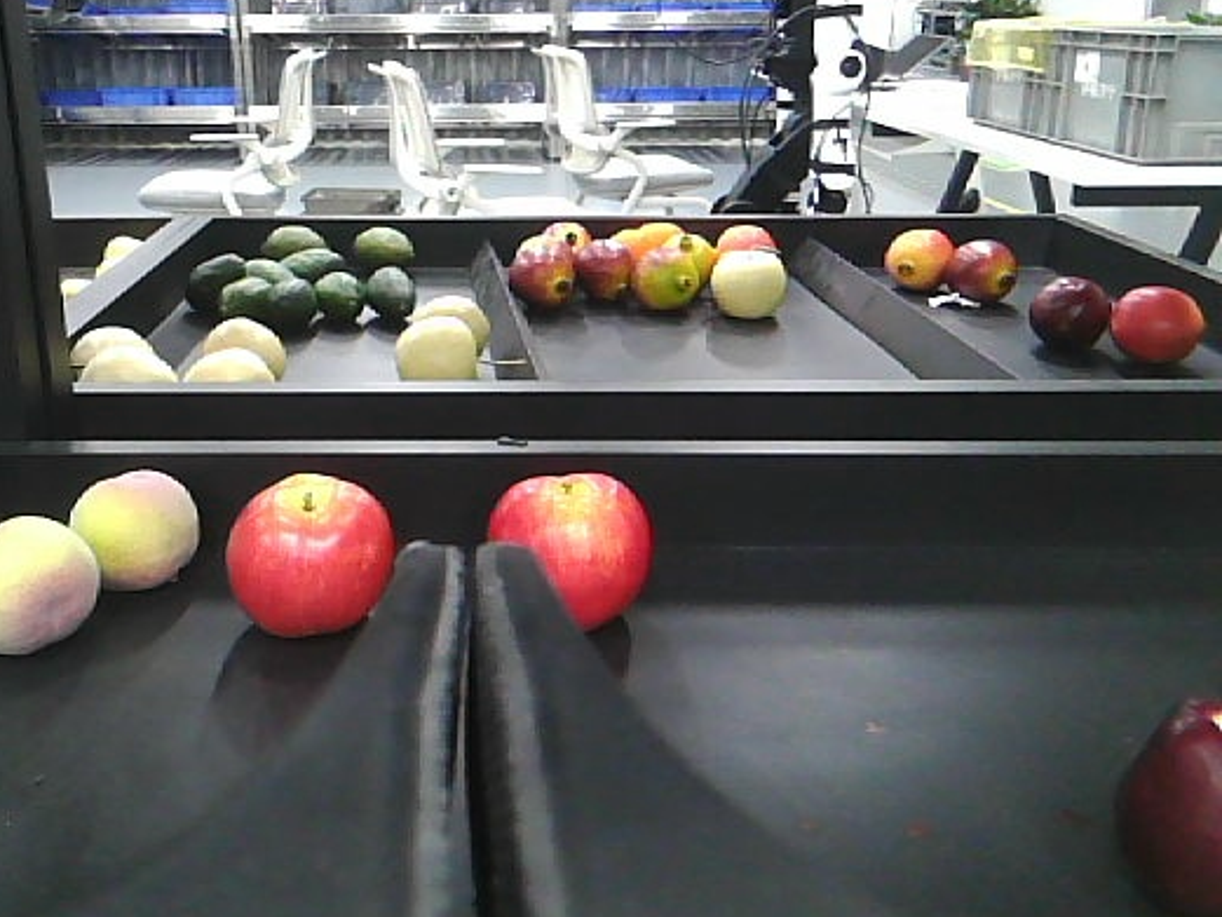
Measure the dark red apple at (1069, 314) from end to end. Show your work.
True size ≈ 7.4 cm
Endpoints: (1044, 340), (1097, 287)
Size in the image = √((1097 − 1044)² + (340 − 287)²) = 75 px
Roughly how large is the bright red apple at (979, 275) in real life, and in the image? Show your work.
True size ≈ 7.2 cm
Endpoints: (968, 298), (997, 241)
Size in the image = √((997 − 968)² + (298 − 241)²) = 64 px
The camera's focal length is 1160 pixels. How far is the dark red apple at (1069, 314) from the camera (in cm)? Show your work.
Distance from the camera = focal length × true size ÷ size in the image = 1160 × 7.4 ÷ 75 = 114.5 cm
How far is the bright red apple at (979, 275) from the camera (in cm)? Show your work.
Distance from the camera = focal length × true size ÷ size in the image = 1160 × 7.2 ÷ 64 = 130.5 cm
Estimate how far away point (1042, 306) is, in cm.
119.8
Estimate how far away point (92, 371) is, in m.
0.939
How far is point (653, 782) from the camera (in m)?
0.076
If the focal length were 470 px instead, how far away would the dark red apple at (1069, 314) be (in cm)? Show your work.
Distance from the camera = focal length × true size ÷ size in the image = 470 × 7.4 ÷ 75 = 46.4 cm
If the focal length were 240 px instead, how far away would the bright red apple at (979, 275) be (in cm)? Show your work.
Distance from the camera = focal length × true size ÷ size in the image = 240 × 7.2 ÷ 64 = 27.0 cm
